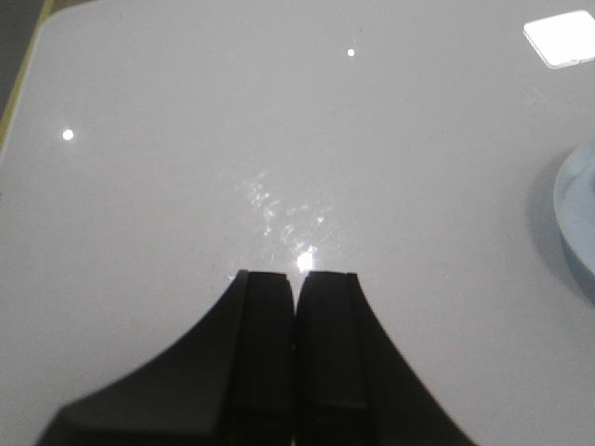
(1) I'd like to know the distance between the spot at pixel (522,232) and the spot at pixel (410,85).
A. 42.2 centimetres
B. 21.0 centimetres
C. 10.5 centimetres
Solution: B
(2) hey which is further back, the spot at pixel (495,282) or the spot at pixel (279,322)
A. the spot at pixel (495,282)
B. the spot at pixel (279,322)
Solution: A
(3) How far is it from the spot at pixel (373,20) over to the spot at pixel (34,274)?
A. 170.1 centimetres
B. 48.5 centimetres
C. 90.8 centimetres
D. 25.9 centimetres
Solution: B
